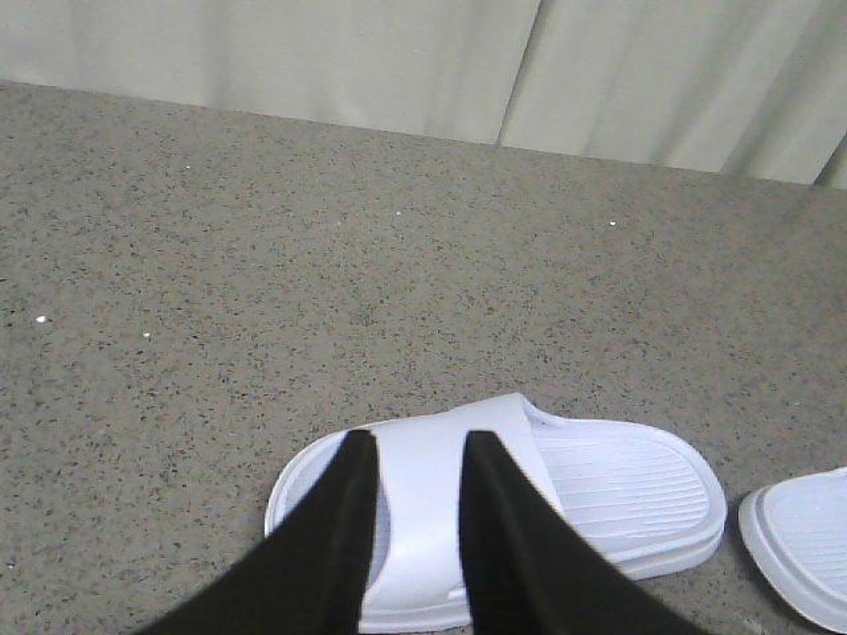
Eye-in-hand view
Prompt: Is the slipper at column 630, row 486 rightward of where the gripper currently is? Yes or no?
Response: Yes

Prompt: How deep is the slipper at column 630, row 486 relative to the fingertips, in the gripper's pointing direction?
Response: ~7.0 inches

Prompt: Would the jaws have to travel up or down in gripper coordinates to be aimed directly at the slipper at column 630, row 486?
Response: Down

